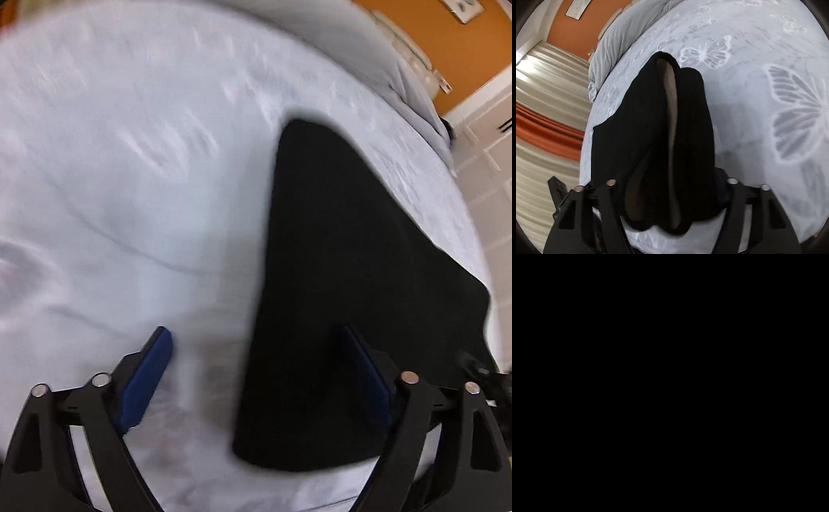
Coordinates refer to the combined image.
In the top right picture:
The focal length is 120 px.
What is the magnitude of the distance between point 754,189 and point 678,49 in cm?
28.9

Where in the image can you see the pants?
(649, 137)

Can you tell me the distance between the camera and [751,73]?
0.110 metres

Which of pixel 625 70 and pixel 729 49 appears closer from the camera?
pixel 729 49

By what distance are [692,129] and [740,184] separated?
6.2cm

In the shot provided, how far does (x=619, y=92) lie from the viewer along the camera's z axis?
0.422 meters

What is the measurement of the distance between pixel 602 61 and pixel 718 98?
1.075 meters

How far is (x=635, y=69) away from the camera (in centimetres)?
38.9

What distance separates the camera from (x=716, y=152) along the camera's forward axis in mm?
115

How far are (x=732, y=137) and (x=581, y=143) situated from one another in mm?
1755

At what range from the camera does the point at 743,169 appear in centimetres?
9.1

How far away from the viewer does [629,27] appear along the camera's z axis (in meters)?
0.629

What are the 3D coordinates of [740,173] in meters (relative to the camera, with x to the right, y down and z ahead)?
(0.063, 0.043, 0.091)

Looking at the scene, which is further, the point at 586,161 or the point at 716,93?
the point at 586,161

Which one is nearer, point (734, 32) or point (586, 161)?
point (734, 32)

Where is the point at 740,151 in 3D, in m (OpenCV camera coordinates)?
(0.065, 0.023, 0.099)

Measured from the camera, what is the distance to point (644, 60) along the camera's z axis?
362 millimetres

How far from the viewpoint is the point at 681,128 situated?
0.345ft

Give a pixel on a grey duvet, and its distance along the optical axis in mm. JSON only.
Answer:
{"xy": [625, 33], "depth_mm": 659}
